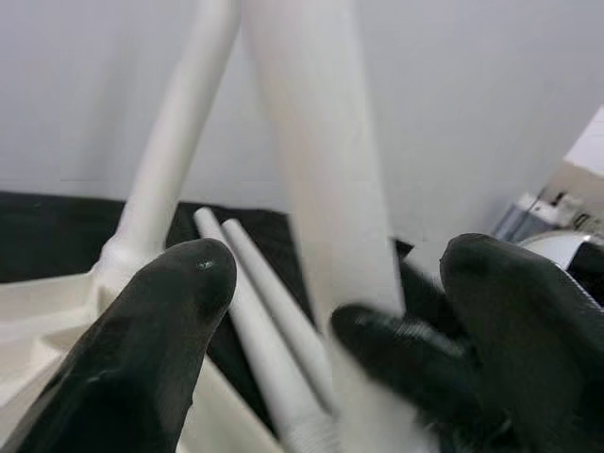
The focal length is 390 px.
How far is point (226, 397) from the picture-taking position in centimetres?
27.7

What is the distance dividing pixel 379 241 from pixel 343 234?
0.048 ft

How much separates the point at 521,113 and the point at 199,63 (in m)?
0.858

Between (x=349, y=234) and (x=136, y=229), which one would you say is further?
(x=136, y=229)

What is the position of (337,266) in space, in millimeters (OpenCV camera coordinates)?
(12, 15, 145)

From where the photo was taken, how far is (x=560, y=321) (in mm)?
64

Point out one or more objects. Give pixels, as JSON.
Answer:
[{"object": "held leg", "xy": [321, 188]}]

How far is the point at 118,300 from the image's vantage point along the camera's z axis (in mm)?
70

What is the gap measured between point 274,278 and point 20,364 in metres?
0.248

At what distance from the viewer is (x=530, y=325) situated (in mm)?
69

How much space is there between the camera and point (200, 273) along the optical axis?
0.080 metres

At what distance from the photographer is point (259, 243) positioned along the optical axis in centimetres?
52.6

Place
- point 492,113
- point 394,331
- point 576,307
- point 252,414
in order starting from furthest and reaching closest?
point 492,113 → point 252,414 → point 394,331 → point 576,307

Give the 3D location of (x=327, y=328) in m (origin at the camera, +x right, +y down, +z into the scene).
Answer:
(0.008, 0.039, 0.146)

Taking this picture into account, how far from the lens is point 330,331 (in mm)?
144

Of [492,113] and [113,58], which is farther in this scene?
[492,113]

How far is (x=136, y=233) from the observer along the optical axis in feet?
0.980

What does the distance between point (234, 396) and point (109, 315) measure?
0.789ft
